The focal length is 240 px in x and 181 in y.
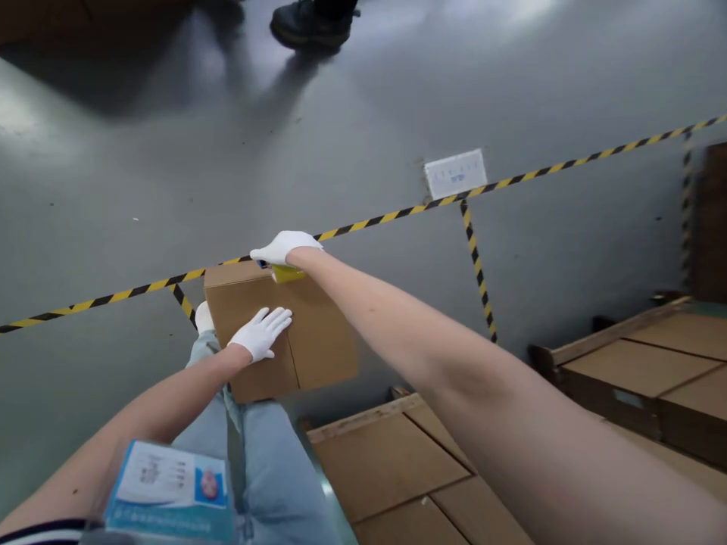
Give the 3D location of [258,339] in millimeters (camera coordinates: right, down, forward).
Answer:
(-213, 199, 491)

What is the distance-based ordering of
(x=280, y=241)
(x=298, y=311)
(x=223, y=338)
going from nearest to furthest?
(x=280, y=241) < (x=223, y=338) < (x=298, y=311)

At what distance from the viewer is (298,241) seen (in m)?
0.405

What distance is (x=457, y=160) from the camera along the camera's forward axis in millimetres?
1383

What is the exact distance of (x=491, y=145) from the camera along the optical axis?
1.459m

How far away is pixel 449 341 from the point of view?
0.867 ft

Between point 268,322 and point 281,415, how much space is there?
348 millimetres

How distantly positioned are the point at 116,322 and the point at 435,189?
1.616 m

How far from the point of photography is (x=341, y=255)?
3.878 ft

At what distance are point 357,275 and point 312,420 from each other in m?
1.449

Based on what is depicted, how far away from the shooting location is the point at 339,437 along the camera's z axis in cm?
134.3

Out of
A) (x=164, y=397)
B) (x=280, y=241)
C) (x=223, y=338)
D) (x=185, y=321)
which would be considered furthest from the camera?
(x=185, y=321)

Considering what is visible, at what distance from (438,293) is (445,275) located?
0.422ft

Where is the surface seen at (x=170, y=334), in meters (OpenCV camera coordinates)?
(-0.757, 0.356, 0.786)

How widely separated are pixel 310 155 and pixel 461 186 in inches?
31.39

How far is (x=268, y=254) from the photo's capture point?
1.251 feet

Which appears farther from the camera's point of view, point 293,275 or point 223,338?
point 223,338

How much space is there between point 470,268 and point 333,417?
1286mm

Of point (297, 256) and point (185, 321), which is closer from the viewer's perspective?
point (297, 256)

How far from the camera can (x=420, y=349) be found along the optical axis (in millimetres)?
263

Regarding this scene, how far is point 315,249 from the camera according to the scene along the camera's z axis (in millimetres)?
357

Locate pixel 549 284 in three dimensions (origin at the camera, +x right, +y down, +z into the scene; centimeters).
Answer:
(108.6, 10.2, 225.2)

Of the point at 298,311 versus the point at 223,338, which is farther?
the point at 298,311
